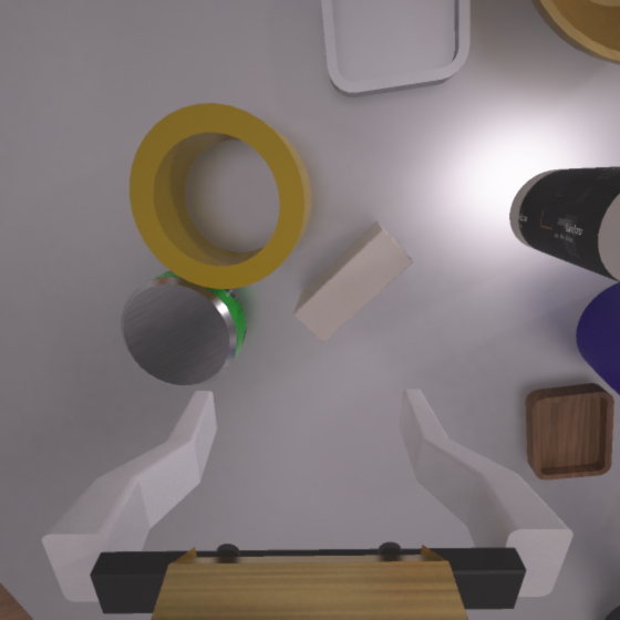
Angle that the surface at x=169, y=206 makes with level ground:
90°
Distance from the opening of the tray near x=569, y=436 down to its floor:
0.8cm
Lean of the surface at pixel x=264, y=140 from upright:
90°
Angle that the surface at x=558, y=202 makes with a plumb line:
0°
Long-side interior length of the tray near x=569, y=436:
6.6cm
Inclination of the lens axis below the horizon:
71°
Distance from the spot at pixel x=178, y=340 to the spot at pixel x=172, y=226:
7.9cm
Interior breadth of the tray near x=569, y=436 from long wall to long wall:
4.6cm
